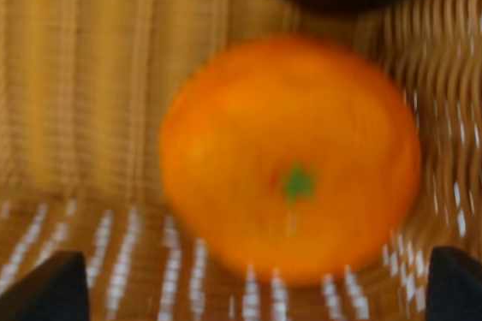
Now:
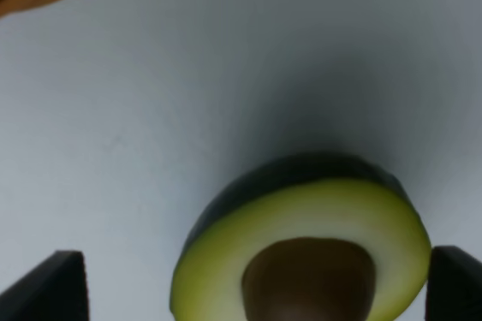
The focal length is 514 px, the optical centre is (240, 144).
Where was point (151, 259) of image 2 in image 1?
out of view
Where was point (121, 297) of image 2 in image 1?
out of view
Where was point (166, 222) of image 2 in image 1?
out of view
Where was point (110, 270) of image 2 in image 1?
out of view
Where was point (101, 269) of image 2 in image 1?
out of view
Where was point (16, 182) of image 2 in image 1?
out of view
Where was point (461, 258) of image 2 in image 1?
on the gripper
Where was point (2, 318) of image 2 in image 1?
on the gripper
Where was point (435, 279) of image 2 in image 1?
on the gripper
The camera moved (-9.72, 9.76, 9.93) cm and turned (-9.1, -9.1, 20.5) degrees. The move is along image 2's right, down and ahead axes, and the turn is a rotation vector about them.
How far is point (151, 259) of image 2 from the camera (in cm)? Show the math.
In image 1: out of view, so can't triangulate
Estimated depth ≈ 18.1 cm
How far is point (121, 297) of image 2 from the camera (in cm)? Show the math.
In image 1: out of view, so can't triangulate
Estimated depth ≈ 18.9 cm
